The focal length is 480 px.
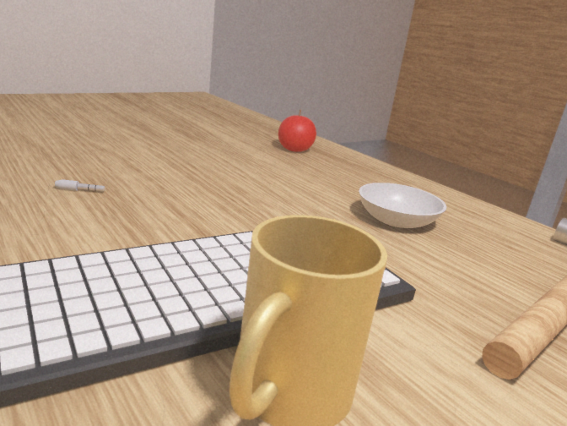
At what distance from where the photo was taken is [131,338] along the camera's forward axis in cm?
27.7

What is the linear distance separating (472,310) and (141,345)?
0.26m

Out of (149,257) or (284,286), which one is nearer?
(284,286)

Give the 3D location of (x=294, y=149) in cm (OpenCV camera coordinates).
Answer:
(1.6, -9.9, 74.2)

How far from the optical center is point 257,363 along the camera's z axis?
24.8 cm

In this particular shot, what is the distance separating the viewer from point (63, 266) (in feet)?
1.11

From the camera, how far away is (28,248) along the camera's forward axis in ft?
1.26

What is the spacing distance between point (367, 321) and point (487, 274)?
0.26m

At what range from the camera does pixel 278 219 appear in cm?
27.0

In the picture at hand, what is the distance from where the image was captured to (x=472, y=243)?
512mm

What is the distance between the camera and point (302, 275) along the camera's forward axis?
21.8cm

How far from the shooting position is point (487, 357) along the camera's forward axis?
1.052ft

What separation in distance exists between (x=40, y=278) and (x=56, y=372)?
0.09 metres

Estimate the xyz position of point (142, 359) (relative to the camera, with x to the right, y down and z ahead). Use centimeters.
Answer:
(-8.2, 8.5, 27.2)

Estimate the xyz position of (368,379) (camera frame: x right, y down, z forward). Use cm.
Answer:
(5.2, 10.3, 29.9)

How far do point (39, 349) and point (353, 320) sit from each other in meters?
0.17

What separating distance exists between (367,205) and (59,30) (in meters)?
0.75

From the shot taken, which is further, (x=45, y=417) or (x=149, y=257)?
(x=149, y=257)

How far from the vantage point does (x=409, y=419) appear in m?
0.27

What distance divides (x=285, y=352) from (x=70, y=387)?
0.400ft
